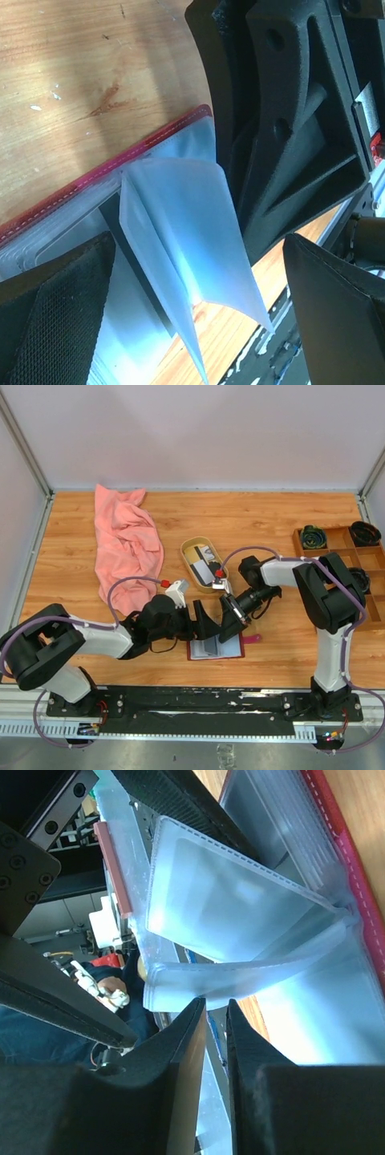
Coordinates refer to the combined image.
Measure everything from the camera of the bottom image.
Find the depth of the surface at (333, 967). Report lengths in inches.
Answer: 4.5 in from the camera.
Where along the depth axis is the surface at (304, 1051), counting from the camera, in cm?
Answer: It's about 15.6 cm away.
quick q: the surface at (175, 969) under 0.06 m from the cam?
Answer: No
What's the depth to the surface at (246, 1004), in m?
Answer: The surface at (246, 1004) sits about 0.225 m away.
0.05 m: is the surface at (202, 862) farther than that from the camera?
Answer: Yes
